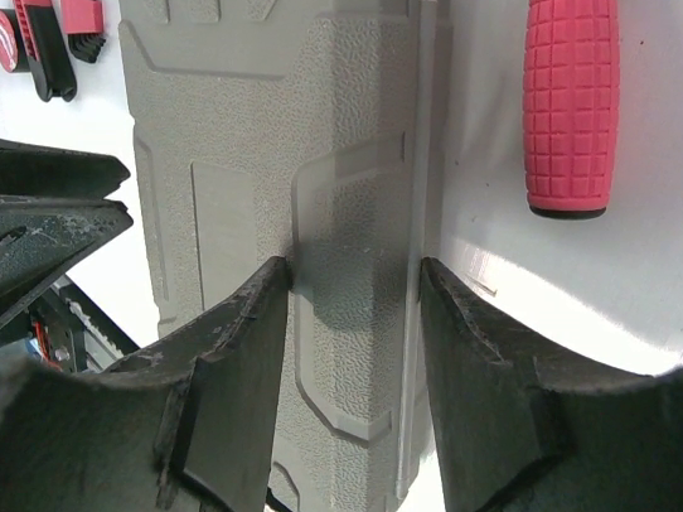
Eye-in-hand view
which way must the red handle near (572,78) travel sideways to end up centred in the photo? Left
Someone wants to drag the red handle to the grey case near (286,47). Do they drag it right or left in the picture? Left
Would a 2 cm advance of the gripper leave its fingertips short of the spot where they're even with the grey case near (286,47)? Yes
